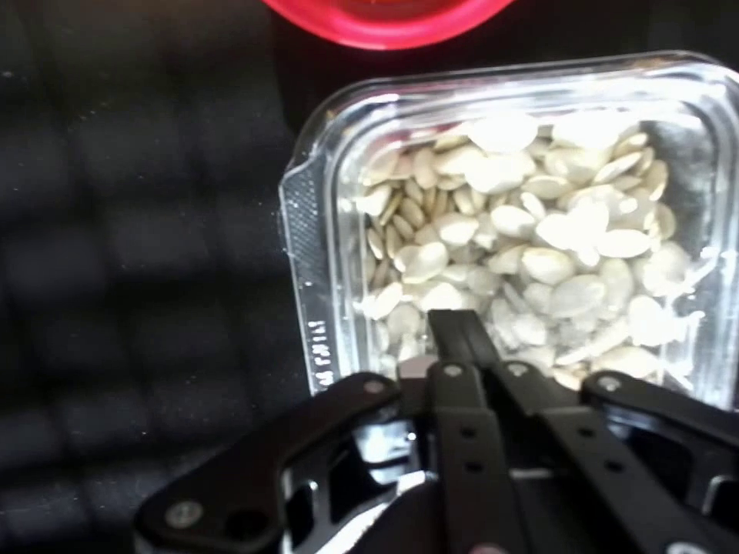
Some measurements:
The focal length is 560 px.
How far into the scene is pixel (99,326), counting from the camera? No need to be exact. About 10 in.
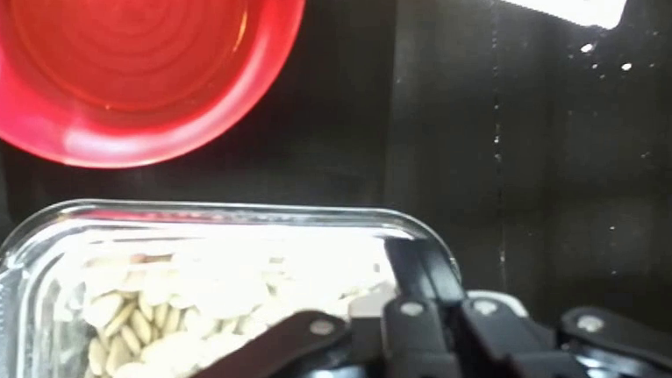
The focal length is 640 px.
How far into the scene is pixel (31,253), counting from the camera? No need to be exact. About 7 in.
